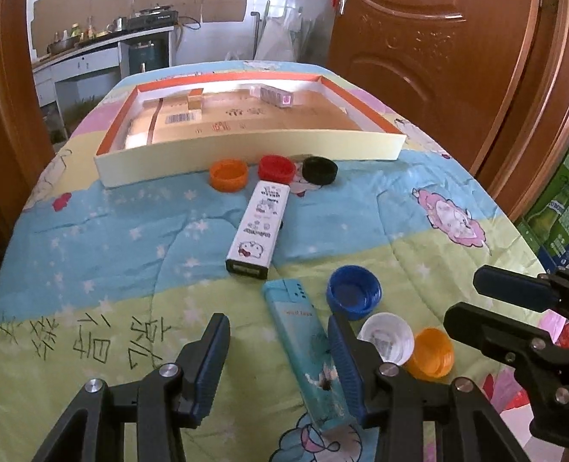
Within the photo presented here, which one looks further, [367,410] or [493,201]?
[493,201]

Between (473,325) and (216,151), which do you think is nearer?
(473,325)

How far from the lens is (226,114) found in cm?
28.8

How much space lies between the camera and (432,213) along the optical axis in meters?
0.22

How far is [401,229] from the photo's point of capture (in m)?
0.19

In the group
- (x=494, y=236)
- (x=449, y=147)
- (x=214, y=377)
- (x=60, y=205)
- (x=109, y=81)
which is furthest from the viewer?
(x=109, y=81)

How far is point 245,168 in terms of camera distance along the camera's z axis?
0.20 metres

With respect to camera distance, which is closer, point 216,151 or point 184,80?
point 216,151

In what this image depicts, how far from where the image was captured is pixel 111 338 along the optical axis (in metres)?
0.11

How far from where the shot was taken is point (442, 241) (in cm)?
19.1

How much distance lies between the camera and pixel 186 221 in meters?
0.17

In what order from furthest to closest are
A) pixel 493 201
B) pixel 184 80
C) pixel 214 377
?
pixel 184 80
pixel 493 201
pixel 214 377

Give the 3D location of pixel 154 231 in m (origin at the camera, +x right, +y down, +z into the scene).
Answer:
(-0.088, -0.001, 0.163)

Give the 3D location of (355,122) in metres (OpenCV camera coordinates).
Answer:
(0.095, -0.146, 0.323)

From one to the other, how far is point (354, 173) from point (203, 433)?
8.97 inches

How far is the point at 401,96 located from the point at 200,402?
874mm

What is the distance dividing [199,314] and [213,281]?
22 mm

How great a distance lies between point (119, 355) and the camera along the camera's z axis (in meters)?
0.10

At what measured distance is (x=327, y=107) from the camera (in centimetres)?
34.7

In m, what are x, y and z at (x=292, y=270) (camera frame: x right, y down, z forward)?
(0.005, 0.023, 0.156)

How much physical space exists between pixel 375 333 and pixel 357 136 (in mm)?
182

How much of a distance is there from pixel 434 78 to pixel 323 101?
0.46 metres

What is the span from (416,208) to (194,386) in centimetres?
21.9
